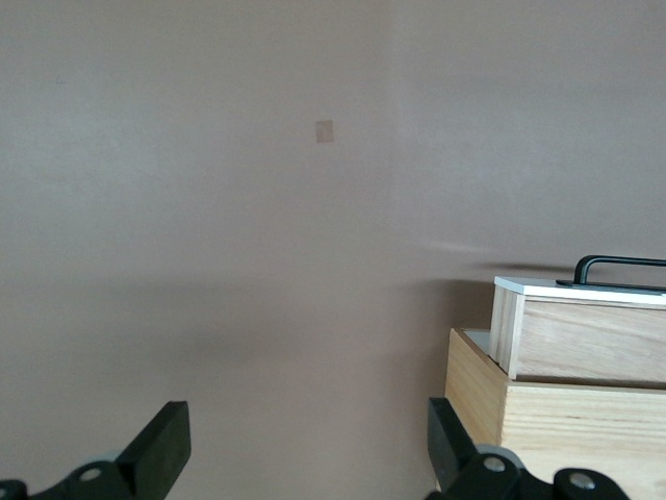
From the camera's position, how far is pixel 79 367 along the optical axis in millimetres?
599

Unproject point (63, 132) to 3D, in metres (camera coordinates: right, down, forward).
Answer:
(-0.382, -0.171, 0.560)

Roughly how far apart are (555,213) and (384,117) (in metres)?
0.28

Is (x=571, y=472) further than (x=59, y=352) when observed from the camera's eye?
No

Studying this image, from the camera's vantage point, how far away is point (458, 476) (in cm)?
10.7

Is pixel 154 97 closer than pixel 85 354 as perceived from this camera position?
Yes

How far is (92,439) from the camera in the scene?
2.007 ft

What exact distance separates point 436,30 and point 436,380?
1.618ft

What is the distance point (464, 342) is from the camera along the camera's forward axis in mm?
525

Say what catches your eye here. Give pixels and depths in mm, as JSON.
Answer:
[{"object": "box", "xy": [541, 413], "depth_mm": 384}]

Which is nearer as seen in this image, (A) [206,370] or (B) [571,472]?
(B) [571,472]

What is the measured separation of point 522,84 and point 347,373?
47.6cm

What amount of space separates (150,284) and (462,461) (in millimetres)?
563

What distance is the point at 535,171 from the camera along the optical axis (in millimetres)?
562

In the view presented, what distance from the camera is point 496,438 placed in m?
0.40

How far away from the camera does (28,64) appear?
55.0cm

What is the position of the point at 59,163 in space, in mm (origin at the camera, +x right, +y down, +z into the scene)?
(-391, -129, 565)

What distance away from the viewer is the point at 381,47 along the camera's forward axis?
54.4cm
